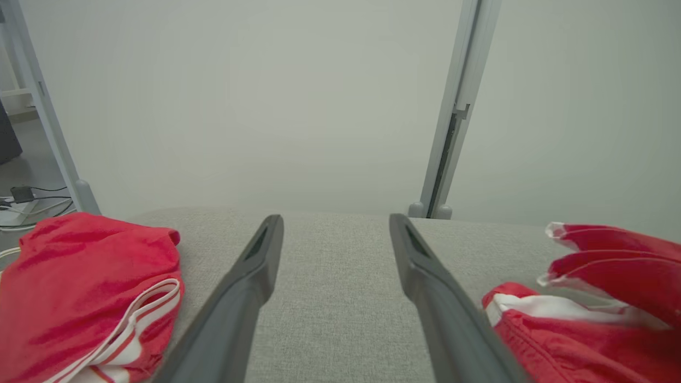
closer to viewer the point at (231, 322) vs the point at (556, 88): the point at (231, 322)
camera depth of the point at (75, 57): 60 cm
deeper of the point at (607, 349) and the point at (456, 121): the point at (456, 121)
